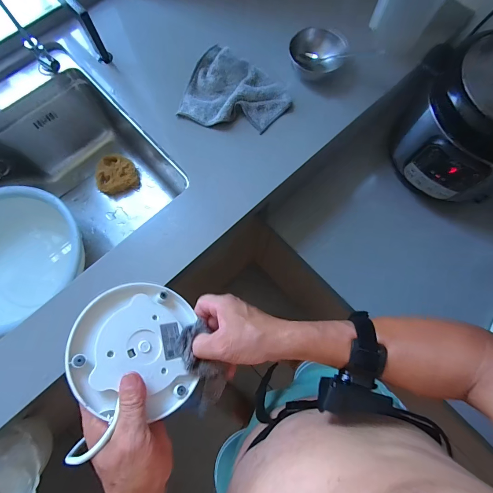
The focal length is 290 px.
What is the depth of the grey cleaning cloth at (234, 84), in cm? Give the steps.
Edges: (193, 70), (289, 108)
True span ≈ 20.3 cm
Span in the image = √((289 - 193)² + (108 - 70)²) = 103 px
Depth = focal length · true span / span in the image = 290 · 20.3 / 103 = 57.2 cm
